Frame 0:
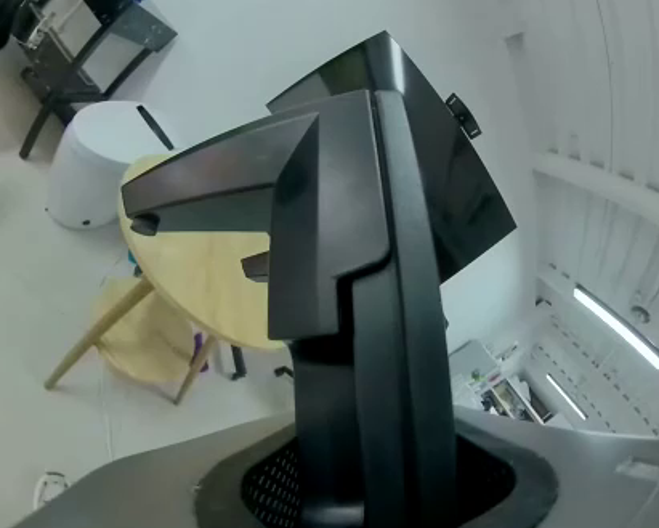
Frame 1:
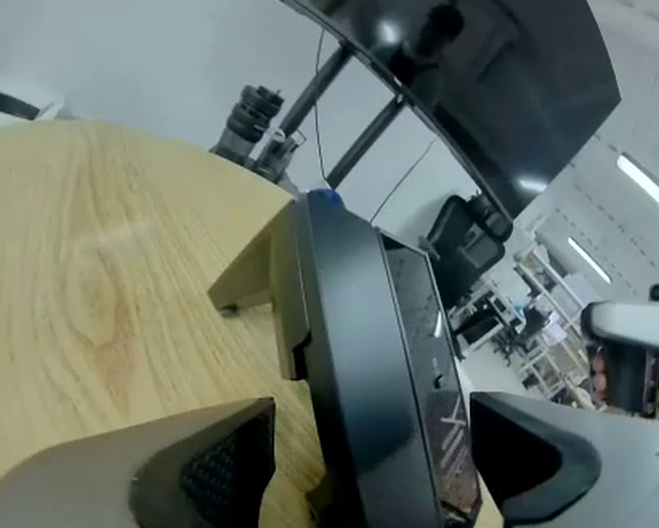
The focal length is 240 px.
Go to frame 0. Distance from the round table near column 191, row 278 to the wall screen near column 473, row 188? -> 113.2cm
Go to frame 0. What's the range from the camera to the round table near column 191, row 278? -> 38.5cm
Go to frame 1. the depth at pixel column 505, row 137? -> 52.9cm
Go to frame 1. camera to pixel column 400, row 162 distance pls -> 127.3cm
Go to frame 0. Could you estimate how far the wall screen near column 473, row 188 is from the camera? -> 97.3cm
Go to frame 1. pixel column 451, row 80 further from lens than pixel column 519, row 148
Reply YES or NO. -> NO
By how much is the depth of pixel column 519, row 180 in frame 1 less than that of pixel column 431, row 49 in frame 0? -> 46.8cm
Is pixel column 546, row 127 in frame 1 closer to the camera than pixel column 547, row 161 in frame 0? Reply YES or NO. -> YES
